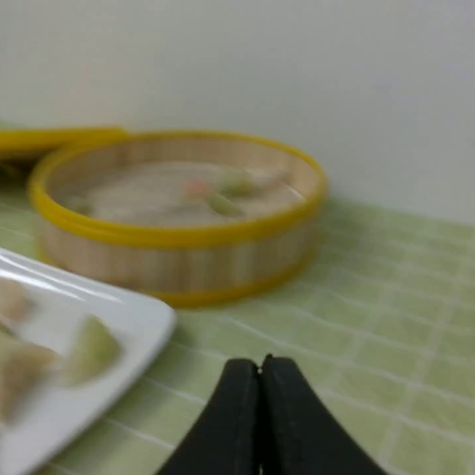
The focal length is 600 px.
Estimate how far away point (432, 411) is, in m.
0.371
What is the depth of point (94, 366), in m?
0.382
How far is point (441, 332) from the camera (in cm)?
44.9
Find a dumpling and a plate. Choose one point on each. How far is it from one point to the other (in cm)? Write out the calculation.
Dumpling: at (94, 351), depth ≈ 38.8 cm
Plate: at (59, 411), depth ≈ 35.6 cm
Difference across the image ≈ 3.2 cm
Depth difference = 38.8 - 35.6 = 3.2 cm
Straight-line distance = √(difference across the image² + depth difference²) = √(3.2² + 3.2²) = 4.5 cm
